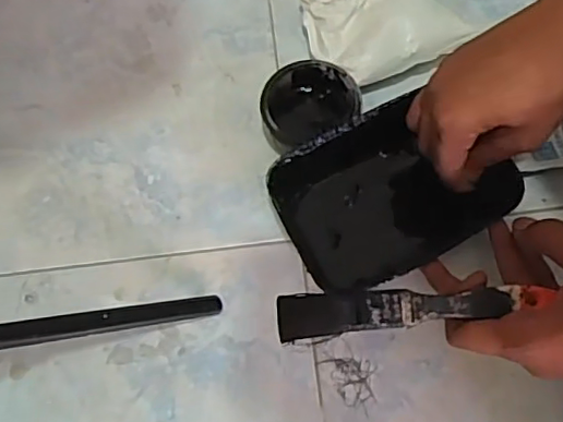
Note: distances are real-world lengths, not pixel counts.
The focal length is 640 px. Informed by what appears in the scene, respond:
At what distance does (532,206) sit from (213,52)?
305 mm

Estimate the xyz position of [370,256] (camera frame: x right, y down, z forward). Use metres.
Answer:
(0.070, 0.036, 0.509)

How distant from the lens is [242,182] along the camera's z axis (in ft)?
1.755

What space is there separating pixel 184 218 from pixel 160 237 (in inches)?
0.97

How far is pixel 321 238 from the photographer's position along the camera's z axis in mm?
517

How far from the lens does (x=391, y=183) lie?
522 millimetres

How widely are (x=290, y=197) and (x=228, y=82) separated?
12.5 cm

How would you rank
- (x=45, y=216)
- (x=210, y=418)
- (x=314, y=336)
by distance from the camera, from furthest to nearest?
(x=45, y=216), (x=210, y=418), (x=314, y=336)

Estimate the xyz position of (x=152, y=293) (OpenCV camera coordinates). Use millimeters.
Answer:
(-102, 65, 507)

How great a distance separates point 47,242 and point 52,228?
0.013 m

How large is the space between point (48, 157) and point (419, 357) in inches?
13.71

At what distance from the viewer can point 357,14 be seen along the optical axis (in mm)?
547

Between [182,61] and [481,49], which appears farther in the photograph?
[182,61]

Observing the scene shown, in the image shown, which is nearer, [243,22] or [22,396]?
[22,396]

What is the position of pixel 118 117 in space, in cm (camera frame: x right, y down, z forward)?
(-14.2, -8.2, 56.2)

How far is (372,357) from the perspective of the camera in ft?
1.602

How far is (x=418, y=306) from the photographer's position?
400 mm

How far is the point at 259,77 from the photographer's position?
0.568 metres

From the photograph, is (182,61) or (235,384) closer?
(235,384)

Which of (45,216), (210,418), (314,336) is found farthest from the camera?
(45,216)

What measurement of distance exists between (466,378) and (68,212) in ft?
1.125

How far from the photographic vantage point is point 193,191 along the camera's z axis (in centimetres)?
53.7

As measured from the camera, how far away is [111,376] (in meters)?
0.490
